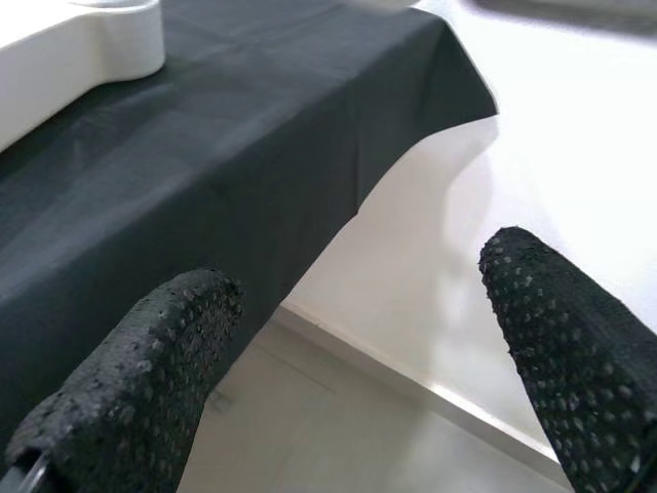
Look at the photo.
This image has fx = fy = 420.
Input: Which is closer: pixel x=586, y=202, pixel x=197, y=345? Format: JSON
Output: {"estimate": "pixel x=197, y=345"}
